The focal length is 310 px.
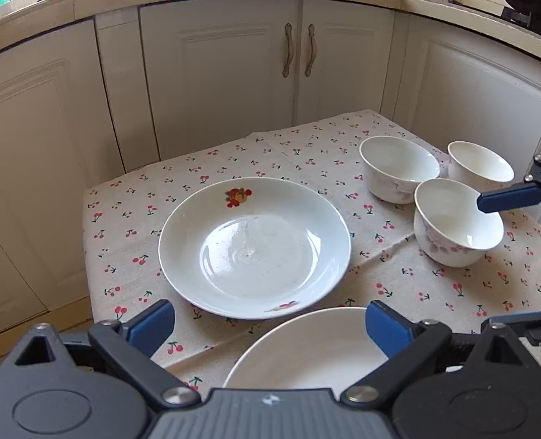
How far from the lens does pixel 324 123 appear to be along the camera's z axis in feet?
1.765

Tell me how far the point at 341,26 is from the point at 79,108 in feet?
2.202

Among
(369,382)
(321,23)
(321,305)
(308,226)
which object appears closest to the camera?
(369,382)

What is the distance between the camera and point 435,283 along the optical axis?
0.281 metres

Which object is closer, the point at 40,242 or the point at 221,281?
the point at 221,281

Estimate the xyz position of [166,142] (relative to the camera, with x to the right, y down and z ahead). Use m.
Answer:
(-0.235, -0.175, 0.664)

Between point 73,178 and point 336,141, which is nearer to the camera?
point 336,141

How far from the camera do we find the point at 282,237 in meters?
0.329

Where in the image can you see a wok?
(537, 11)

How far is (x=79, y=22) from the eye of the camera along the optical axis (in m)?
0.402

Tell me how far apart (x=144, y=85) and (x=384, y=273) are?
0.560m

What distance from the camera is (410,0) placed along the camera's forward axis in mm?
656

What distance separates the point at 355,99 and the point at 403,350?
0.954 m

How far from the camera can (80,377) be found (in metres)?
0.057

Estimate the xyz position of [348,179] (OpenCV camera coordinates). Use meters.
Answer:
(0.105, -0.054, 0.410)

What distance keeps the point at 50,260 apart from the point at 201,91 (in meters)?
0.553

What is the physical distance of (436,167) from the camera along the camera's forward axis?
354 millimetres

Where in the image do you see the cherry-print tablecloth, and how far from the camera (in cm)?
(307, 145), 47.7 cm

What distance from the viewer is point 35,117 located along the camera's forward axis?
453 millimetres
